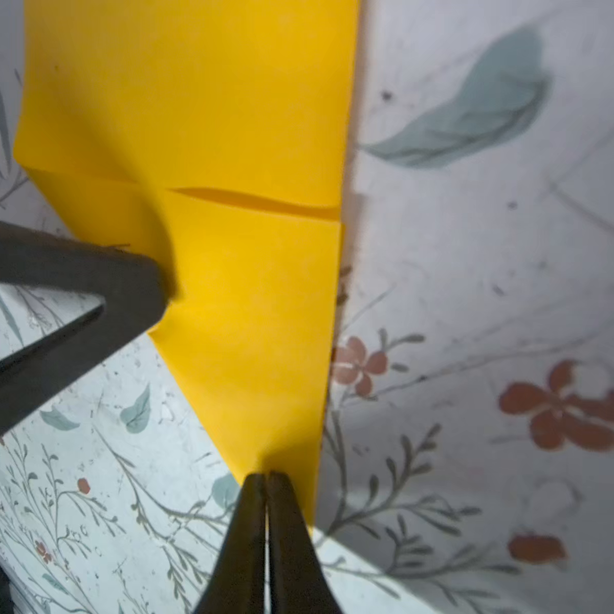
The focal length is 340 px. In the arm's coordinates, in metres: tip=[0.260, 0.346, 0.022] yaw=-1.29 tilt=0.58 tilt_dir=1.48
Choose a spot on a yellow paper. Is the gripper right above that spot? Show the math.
Yellow paper: pixel (180, 144)
Spot straight below the gripper: (273, 484)
Offset right in the picture ≈ -0.022 m
Offset up in the picture ≈ 0.085 m
Picture right, in the arm's axes = (cos(yaw), sin(yaw)) = (cos(-1.29), sin(-1.29)) = (0.277, -0.961)
Picture up, in the arm's axes = (-sin(yaw), cos(yaw)) = (0.961, 0.277)
Move = offset right × picture right + offset up × picture up = -0.022 × (0.277, -0.961) + 0.085 × (0.961, 0.277) = (0.076, 0.045) m
Goal = tip + move = (0.260, 0.346) + (0.076, 0.045) = (0.336, 0.391) m
Length of the move = √(0.076² + 0.045²) = 0.088 m
Lined up (within 0.02 m)? 0.088 ≥ 0.02, so no
